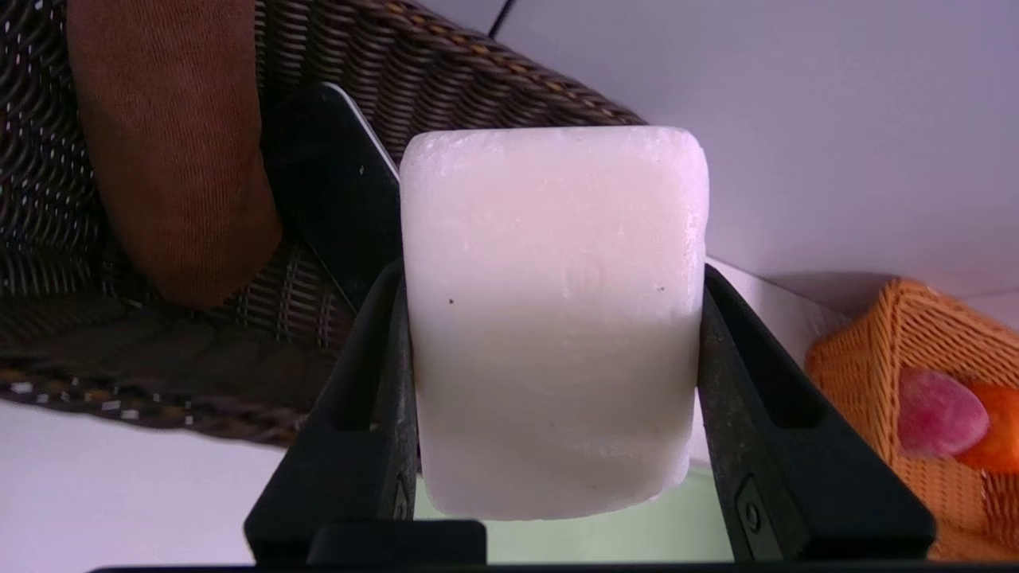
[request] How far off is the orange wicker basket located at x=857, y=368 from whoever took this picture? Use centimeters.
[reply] 36.7 centimetres
